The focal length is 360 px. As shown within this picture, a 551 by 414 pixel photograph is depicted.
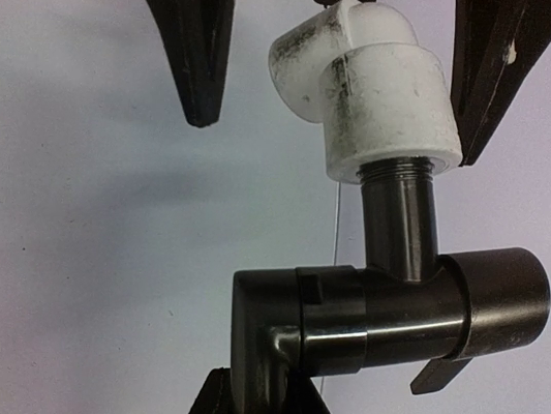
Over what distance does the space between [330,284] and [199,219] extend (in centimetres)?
23.7

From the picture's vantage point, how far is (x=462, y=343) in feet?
0.250

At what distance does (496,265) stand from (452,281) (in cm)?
1.4

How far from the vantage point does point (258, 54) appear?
0.355 metres

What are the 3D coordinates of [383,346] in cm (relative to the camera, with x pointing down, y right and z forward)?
(3.1, 2.5, 7.4)

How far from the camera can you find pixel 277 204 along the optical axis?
406 mm

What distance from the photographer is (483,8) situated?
8.5 centimetres

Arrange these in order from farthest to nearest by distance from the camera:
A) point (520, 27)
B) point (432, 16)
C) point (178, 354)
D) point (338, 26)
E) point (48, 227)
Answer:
point (432, 16)
point (178, 354)
point (48, 227)
point (338, 26)
point (520, 27)

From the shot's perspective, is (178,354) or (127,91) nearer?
(127,91)

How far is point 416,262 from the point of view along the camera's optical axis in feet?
0.263

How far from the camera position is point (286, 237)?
428mm

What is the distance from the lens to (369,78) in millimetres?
82

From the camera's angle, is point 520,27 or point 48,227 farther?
point 48,227

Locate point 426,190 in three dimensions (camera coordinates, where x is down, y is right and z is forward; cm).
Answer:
(-0.4, 3.8, 8.4)

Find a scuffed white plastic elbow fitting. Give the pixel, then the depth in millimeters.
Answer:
(377, 89), 81 millimeters

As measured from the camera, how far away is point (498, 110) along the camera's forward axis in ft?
0.273

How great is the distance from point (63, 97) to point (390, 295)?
21.7cm

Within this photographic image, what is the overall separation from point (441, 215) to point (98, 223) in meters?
0.470
